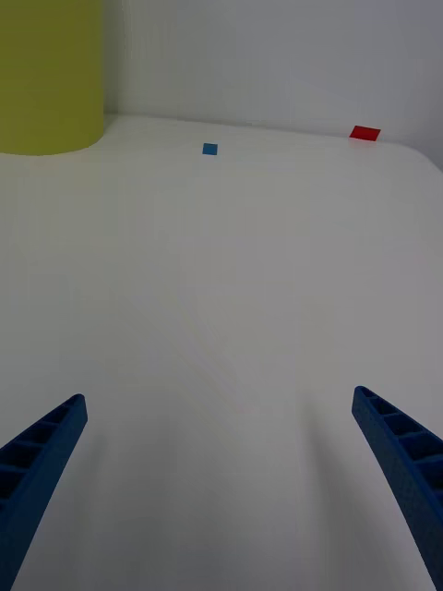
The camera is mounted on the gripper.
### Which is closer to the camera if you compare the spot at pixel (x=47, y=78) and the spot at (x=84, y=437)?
the spot at (x=84, y=437)

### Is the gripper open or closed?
The gripper is open.

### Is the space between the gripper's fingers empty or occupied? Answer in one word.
Empty

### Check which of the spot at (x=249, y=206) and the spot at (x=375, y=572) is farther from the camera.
the spot at (x=249, y=206)

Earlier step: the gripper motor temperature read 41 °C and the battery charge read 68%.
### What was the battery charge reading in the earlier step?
68%

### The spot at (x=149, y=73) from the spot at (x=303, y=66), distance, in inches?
8.6 inches

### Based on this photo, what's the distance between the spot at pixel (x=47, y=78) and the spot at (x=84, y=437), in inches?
14.2 inches

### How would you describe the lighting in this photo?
Dim and soft

